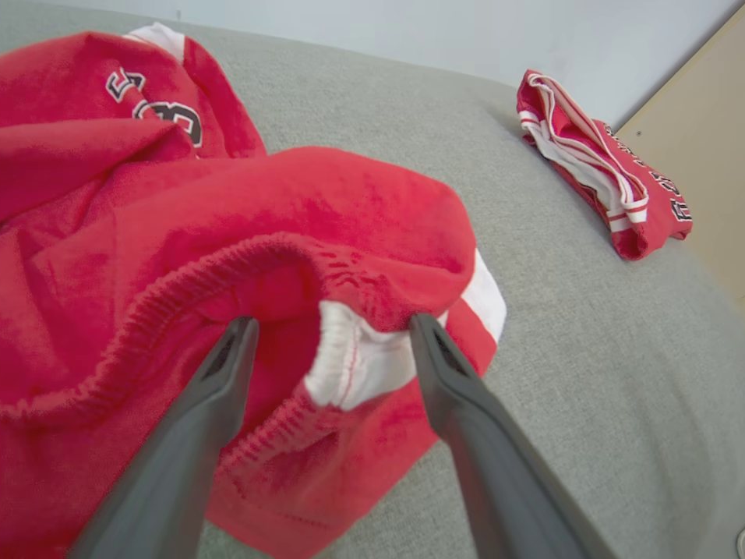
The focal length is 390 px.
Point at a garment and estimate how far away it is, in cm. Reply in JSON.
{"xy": [634, 198], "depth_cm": 28.6}
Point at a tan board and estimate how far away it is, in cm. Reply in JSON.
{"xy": [725, 129], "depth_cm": 84.5}
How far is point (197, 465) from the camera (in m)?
0.065
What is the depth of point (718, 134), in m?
0.859
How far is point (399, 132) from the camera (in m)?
0.263
